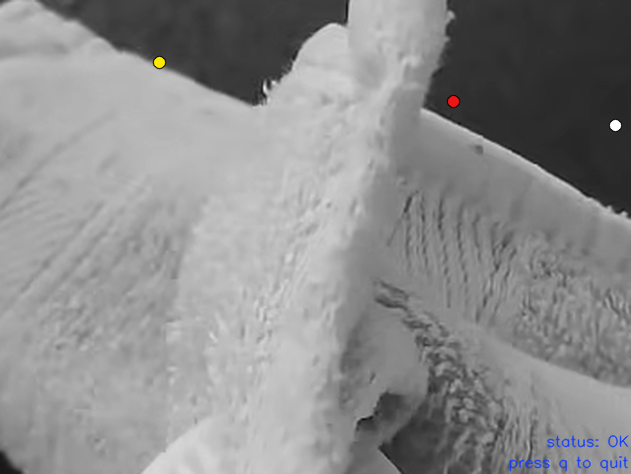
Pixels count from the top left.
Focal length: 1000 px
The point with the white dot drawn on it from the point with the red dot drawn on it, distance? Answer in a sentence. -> Measured point to point, the point with the white dot drawn on it and the point with the red dot drawn on it are 38 millimetres apart.
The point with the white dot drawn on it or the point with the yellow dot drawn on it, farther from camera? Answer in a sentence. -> In this photo, of the point with the white dot drawn on it and the point with the yellow dot drawn on it, the more distant one is the point with the yellow dot drawn on it.
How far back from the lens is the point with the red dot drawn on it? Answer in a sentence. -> The depth of the point with the red dot drawn on it is 221 millimetres.
